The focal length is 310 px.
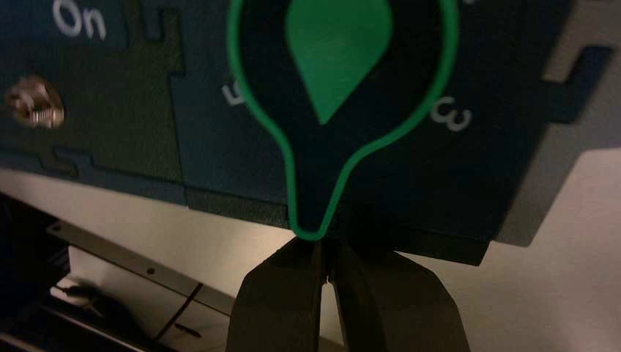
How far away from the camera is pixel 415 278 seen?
0.080 meters

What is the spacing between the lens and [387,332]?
68mm

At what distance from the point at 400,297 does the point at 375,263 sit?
0.69 inches

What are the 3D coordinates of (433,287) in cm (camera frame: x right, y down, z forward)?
(3.0, 2.7, 7.5)

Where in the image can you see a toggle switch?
(32, 103)

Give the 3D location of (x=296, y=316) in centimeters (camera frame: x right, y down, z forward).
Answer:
(-0.3, 3.2, 7.0)

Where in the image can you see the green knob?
(337, 51)

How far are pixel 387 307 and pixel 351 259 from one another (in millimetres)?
25

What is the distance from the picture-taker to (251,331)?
0.069 m

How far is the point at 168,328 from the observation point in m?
0.431

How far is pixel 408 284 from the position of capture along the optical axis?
0.077 meters

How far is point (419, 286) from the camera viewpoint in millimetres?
76

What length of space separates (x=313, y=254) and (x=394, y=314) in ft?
0.114

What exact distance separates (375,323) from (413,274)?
18 mm

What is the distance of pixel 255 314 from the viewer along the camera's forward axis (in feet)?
0.229

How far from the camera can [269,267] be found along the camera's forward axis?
88mm
